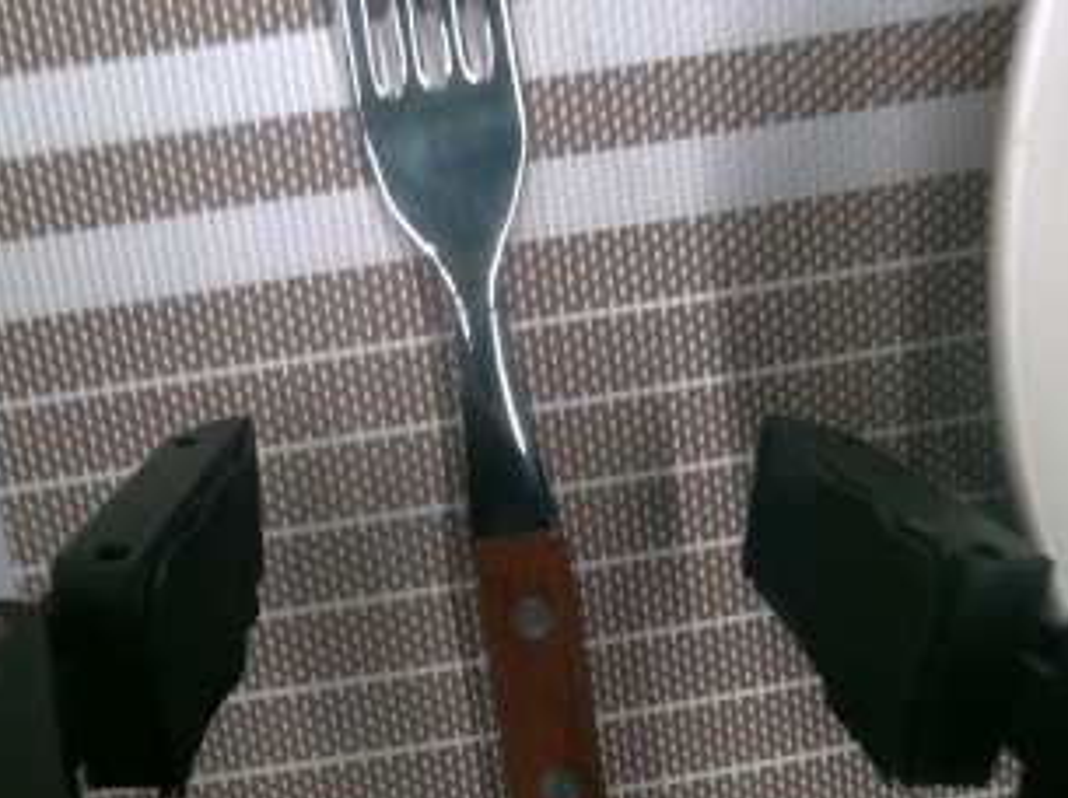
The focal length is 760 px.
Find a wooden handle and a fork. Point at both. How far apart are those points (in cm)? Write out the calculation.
Wooden handle: pixel (526, 586), depth ≈ 10.9 cm
Fork: pixel (439, 106), depth ≈ 10.8 cm
Offset in the image plane ≈ 7.0 cm
Depth offset = 10.9 − 10.8 = 0.1 cm
Total distance = √(offset in the image plane² + depth offset²) = √(7.0² + 0.1²) = 7.0 cm
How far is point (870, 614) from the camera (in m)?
0.074
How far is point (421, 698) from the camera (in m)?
0.122
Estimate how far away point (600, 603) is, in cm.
12.1
